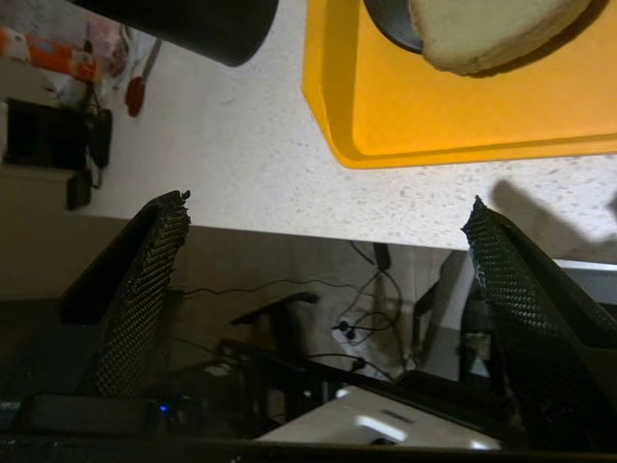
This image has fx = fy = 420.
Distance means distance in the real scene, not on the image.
spatial distance pixel (590,43) to pixel (248,130): 31.0 cm
distance from camera to pixel (590,43): 22.6 cm
Euclidean pixel (33,274)–pixel (141,144): 161.3 cm
estimated depth of pixel (33,274): 186.1 cm
farther one between pixel (603,125) and pixel (248,130): pixel (248,130)
farther target (pixel (119,125), pixel (551,146)): pixel (119,125)
pixel (141,144) range from camera: 65.9 cm
